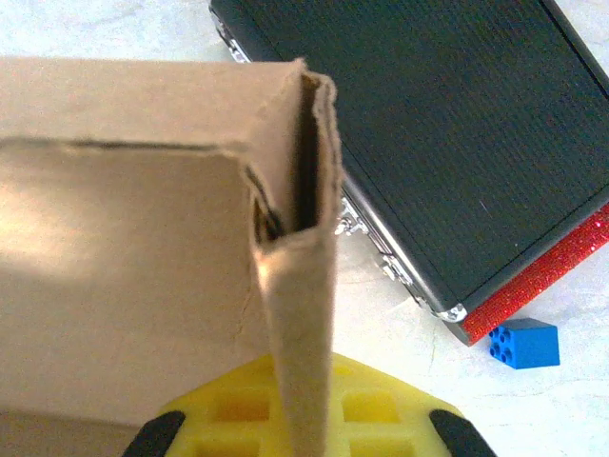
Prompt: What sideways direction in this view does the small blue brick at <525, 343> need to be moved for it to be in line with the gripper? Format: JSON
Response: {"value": "left"}

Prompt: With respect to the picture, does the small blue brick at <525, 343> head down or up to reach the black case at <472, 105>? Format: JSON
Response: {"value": "up"}

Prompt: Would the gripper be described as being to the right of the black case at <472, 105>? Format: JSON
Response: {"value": false}

